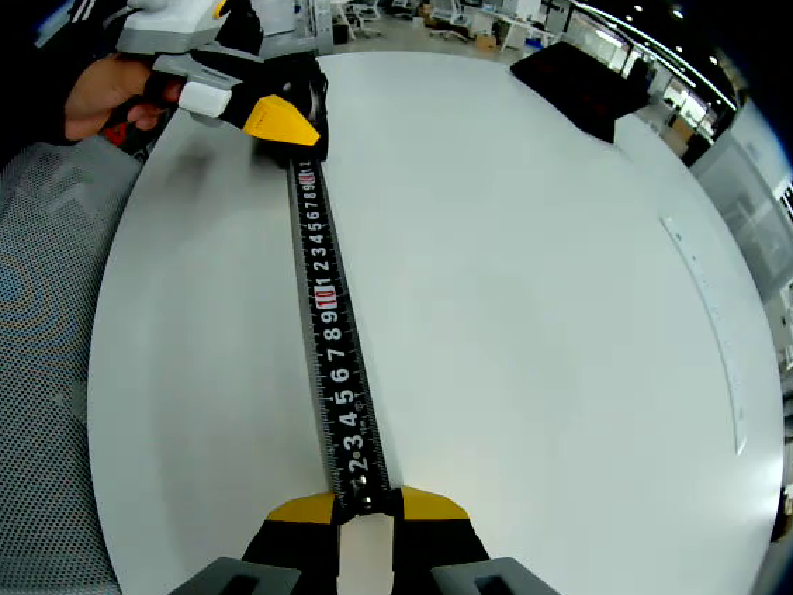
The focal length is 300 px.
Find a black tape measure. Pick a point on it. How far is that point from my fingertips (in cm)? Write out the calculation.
Where the fingertips would meet: at (375, 479), depth ~ 12.5 cm
Black tape measure: at (353, 449), depth ~ 11.3 cm
Forward = object depth - fingertip depth = 11.3 - 12.5 = -1.2 cm
Right of the fingertips ~ -0.9 cm
Down from the fingertips ~ -2.0 cm
Total distance = sqrt(forward**2 + right**2 + down**2) = sqrt((-1.2)**2 + (-0.9)**2 + (-2.0)**2) = 2.5 cm
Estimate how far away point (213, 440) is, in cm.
13.3
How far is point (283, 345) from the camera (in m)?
0.150
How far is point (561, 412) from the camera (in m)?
0.134
